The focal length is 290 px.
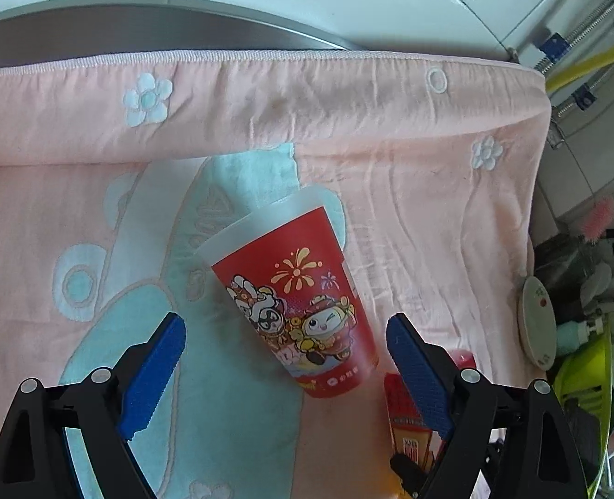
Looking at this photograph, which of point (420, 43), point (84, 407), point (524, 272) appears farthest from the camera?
point (524, 272)

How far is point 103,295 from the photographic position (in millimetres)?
148

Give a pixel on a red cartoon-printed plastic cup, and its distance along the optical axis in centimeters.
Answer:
(298, 297), 14.2 centimeters

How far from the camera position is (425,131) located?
0.730 feet

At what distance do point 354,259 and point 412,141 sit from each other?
14.1 centimetres

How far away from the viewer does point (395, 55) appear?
0.195m

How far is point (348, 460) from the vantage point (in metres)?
0.178

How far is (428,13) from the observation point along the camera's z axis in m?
0.181

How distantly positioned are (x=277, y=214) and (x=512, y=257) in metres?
0.424

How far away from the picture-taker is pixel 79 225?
153 mm

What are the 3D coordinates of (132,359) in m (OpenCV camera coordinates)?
(-0.055, 0.036, 0.075)

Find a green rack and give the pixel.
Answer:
(585, 384)

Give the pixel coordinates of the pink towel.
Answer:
(29,200)

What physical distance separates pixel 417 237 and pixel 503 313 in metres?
0.214

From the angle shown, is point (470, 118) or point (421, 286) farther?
point (421, 286)

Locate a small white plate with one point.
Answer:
[538, 320]

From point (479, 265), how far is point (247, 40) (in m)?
0.388

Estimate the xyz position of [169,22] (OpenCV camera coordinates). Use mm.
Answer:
(-97, -166, 141)

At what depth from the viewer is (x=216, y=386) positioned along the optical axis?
163 mm

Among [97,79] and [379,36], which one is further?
[379,36]

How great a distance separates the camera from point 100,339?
13.7 cm
